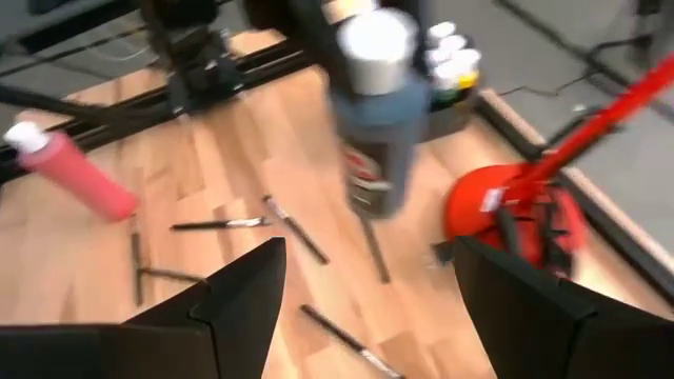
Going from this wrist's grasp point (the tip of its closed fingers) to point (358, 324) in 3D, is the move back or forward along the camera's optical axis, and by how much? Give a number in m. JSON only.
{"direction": "forward", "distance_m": 0.253}

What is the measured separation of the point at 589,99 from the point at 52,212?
1.963 metres

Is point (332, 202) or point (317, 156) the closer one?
point (332, 202)

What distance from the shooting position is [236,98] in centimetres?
59.8

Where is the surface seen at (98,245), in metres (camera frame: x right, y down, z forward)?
(-0.334, 0.077, 0.461)

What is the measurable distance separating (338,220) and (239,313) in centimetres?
36.8

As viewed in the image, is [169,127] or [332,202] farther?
[169,127]

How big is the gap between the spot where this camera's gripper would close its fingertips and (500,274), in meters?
0.039

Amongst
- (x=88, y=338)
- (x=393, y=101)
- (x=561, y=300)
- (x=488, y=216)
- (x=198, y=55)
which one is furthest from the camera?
(x=198, y=55)

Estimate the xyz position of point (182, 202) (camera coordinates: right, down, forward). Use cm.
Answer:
(-22.9, 1.9, 48.4)

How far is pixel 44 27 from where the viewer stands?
72.3 cm

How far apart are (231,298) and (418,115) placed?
0.127 m

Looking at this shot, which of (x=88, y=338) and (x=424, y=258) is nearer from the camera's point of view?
(x=88, y=338)

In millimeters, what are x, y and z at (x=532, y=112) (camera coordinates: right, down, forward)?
(878, -361, 1583)

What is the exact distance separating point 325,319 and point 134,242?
285mm

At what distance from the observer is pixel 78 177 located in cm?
40.5

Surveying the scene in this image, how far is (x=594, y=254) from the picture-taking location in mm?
370

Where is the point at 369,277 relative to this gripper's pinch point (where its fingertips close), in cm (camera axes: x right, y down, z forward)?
(1.8, 8.2, 28.0)

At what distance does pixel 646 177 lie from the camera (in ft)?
4.358

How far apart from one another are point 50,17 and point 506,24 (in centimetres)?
209.2

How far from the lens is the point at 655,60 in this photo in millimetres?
1339

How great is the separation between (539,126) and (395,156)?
5.286 feet

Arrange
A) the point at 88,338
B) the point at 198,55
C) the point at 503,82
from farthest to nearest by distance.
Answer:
the point at 503,82 → the point at 198,55 → the point at 88,338

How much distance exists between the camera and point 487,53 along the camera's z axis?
185.3 cm

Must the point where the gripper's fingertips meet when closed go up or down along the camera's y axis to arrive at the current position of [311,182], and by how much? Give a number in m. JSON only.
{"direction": "up", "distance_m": 0.028}

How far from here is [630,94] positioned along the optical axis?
27.9 centimetres

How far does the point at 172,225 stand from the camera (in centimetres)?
46.4
